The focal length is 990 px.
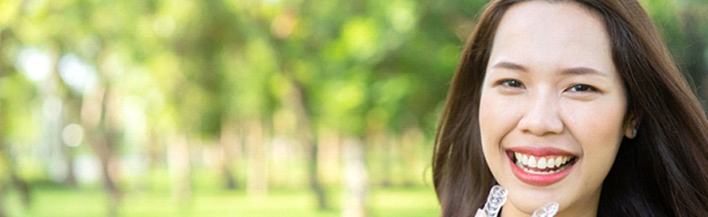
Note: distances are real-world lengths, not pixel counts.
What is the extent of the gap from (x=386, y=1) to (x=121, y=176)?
124ft

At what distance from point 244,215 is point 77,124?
874 cm

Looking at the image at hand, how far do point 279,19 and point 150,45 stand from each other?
12.2ft

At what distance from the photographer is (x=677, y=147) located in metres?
2.18

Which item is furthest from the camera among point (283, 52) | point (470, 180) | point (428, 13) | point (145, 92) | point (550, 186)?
point (145, 92)

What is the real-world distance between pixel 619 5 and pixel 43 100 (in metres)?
30.3

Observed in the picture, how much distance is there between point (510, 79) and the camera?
2.06m

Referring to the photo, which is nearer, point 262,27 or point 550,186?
point 550,186

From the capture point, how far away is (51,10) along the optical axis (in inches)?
727

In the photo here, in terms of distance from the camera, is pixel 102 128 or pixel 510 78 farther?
pixel 102 128

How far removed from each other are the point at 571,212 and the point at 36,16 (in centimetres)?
1358

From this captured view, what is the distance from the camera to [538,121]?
77.4 inches

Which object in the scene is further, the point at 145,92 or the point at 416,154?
the point at 416,154

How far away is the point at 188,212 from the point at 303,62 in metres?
11.1

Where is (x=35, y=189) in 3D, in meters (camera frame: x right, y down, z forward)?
(-13.83, 3.50, 43.09)

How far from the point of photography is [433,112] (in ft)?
44.4

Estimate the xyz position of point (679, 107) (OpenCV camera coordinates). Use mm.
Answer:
(702, -2, 2145)

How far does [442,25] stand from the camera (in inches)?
513

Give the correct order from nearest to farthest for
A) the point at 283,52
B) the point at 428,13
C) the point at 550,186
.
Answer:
the point at 550,186 → the point at 428,13 → the point at 283,52

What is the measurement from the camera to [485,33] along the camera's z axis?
2236 millimetres

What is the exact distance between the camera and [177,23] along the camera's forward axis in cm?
1956

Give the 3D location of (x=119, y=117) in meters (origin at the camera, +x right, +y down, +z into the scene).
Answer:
(-9.92, 0.38, 41.97)

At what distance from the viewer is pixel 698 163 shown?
2.20 m
